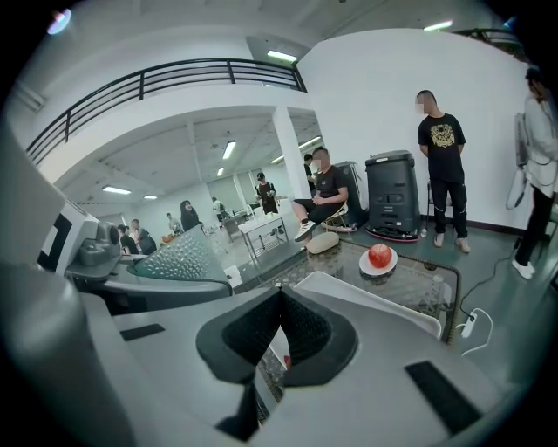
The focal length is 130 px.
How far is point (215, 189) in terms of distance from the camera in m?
4.70

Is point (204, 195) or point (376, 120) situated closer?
point (376, 120)

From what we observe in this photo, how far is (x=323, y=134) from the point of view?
7.727 feet

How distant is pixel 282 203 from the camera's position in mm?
5311

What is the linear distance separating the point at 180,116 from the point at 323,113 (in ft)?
8.29

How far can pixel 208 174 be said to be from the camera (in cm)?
457.9

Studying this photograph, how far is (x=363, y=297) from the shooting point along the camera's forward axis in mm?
289

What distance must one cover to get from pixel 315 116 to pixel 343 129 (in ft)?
4.26

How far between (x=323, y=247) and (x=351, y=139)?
2.35m

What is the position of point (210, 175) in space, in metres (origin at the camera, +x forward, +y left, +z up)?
(4.645, 2.733, 1.882)

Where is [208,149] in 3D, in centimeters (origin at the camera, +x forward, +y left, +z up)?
(304.1, 193.4, 198.4)

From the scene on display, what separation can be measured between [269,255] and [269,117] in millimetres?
3010

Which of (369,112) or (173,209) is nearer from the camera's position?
(369,112)

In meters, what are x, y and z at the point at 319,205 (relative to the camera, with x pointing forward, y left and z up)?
(1.482, -0.453, 0.203)

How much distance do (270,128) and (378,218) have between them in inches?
129.12

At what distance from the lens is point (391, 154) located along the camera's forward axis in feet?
3.54

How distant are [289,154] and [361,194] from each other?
1371 millimetres

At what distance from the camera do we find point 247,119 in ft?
7.68

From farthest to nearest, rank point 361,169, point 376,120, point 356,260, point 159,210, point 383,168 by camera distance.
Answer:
point 159,210, point 361,169, point 376,120, point 383,168, point 356,260

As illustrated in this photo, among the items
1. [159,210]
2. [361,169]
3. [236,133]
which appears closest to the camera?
[361,169]

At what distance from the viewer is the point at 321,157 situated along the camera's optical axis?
4.504 ft

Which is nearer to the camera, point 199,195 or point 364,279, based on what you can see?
point 364,279

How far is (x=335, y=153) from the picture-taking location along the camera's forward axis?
2.33 metres
